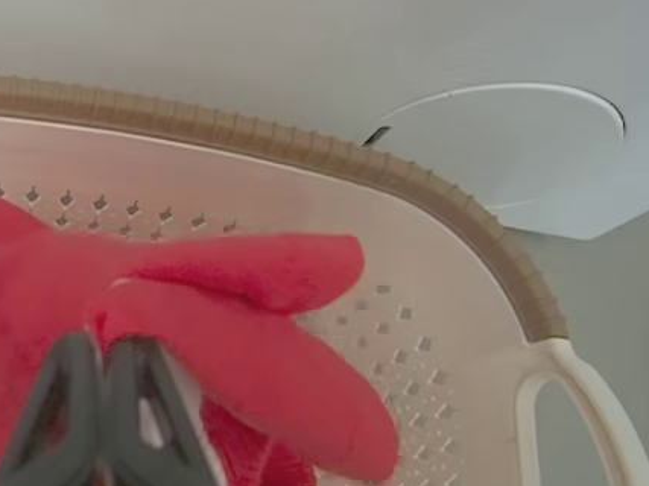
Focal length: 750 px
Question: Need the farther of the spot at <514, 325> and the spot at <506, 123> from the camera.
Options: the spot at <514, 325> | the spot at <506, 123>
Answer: the spot at <506, 123>

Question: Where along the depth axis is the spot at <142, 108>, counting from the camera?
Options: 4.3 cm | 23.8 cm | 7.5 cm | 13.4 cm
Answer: 23.8 cm

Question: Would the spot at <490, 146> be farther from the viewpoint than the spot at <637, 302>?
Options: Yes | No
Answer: No

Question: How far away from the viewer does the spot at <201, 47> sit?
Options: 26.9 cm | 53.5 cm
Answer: 26.9 cm

